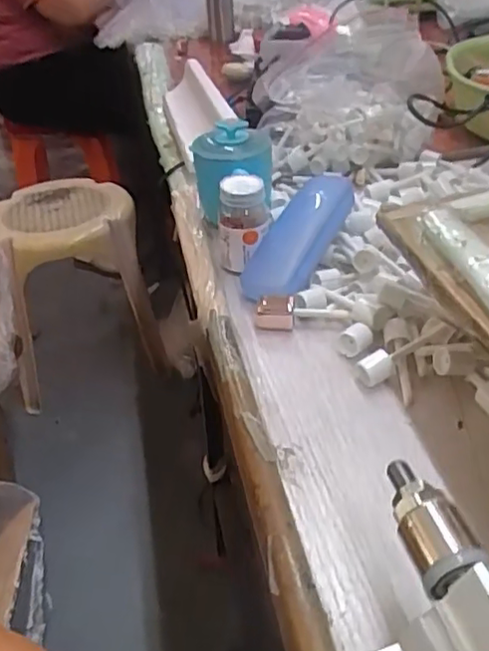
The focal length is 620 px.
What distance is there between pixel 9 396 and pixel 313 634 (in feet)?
4.080

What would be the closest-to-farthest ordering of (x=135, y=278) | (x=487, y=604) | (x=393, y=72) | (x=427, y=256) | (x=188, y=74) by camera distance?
(x=487, y=604) < (x=427, y=256) < (x=393, y=72) < (x=188, y=74) < (x=135, y=278)

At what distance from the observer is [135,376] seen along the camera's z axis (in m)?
1.568

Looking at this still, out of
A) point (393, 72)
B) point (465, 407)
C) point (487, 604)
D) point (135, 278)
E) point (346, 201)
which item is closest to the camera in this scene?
point (487, 604)

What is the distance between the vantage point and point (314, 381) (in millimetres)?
458

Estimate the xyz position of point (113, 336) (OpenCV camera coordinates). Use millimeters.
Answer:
(-377, 32, 1781)

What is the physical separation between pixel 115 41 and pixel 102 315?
2.511ft

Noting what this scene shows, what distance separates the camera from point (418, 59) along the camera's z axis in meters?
0.706

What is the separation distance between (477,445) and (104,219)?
1037mm

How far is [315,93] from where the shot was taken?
680mm

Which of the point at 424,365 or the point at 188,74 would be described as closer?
the point at 424,365

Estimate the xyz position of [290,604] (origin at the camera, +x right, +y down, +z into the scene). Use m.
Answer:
(0.023, 0.142, 0.320)

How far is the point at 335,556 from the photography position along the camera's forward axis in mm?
346

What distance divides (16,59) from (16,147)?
26.0cm

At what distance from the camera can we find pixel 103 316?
6.097ft

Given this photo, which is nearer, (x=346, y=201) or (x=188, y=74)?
(x=346, y=201)

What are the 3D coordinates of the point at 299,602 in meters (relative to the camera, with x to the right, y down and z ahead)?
(0.028, 0.139, 0.317)

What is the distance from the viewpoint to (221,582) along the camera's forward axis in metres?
1.084

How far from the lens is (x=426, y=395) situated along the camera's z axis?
440mm

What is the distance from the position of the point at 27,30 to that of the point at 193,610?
1551 mm

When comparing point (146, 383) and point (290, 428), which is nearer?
point (290, 428)

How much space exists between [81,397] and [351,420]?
3.811 ft

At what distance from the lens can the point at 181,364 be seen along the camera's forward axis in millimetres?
1500
